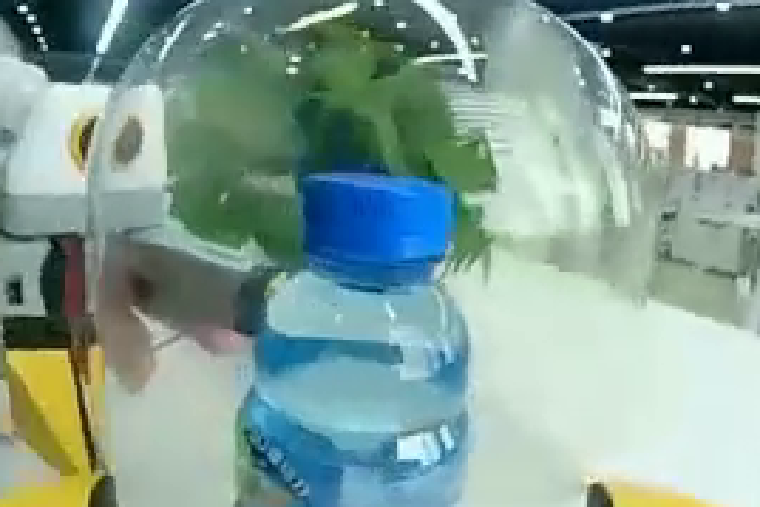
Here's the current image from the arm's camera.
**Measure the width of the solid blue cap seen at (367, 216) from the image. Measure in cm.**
Around 2.2cm across.

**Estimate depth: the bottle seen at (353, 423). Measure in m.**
Looks like 0.141m.

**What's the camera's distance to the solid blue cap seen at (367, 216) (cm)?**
About 14.6cm.

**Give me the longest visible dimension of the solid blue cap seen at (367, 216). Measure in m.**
About 0.038m, I think.

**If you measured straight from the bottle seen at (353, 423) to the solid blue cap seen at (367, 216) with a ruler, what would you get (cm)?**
Roughly 5.1cm.

